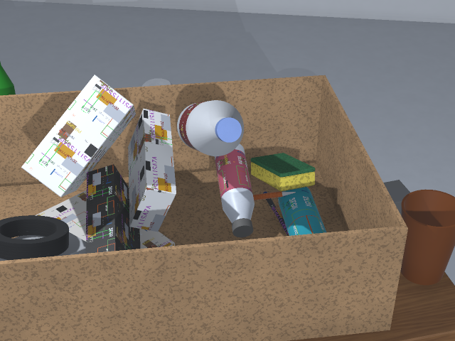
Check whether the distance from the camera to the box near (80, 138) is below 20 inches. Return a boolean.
false
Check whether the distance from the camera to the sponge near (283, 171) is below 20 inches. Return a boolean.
false
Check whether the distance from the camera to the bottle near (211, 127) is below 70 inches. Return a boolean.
true
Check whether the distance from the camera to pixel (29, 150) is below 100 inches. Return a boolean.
true
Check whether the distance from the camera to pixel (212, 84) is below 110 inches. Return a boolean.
true
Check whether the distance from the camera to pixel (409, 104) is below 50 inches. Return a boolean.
false
